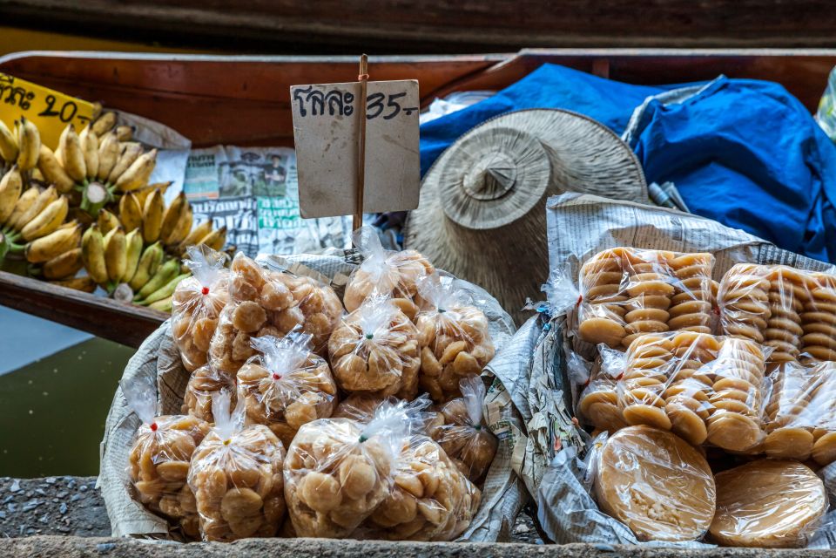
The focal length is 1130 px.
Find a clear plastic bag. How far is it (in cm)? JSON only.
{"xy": [684, 389], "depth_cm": 123.1}
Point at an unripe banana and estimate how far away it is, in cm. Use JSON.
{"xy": [94, 255], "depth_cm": 201.4}
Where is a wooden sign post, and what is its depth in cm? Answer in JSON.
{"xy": [356, 146], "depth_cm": 150.0}
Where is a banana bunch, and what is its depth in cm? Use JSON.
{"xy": [97, 162], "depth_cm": 221.5}
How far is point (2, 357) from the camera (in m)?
2.24
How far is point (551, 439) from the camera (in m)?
1.28
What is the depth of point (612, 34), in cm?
279.1
